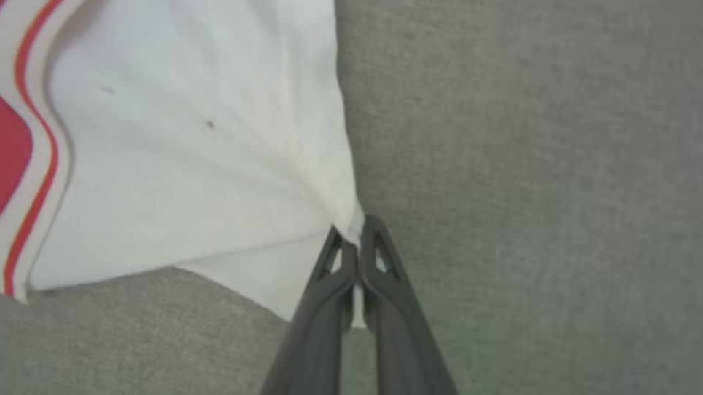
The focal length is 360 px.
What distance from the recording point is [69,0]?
11.9cm

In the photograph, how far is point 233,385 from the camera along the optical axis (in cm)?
12.2

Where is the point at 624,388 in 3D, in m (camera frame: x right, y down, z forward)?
(0.097, 0.068, 0.120)

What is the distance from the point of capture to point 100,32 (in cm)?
12.2

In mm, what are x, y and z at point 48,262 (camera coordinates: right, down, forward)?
(-107, 23, 123)

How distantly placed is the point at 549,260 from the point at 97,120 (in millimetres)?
163

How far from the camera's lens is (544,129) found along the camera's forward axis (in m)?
0.122

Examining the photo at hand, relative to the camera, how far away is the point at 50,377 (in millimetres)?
125

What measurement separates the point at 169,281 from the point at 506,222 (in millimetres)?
118

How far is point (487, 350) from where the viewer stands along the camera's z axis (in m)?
0.121

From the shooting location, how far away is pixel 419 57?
12.2cm

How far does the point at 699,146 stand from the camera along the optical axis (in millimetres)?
123

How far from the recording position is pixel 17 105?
0.396ft

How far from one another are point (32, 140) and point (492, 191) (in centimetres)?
16.1

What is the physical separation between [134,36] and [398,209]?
0.353 feet

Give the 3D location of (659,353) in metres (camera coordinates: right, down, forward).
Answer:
(0.110, 0.056, 0.119)

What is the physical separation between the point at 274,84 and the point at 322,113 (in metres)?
0.018

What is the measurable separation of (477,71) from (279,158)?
0.243 ft
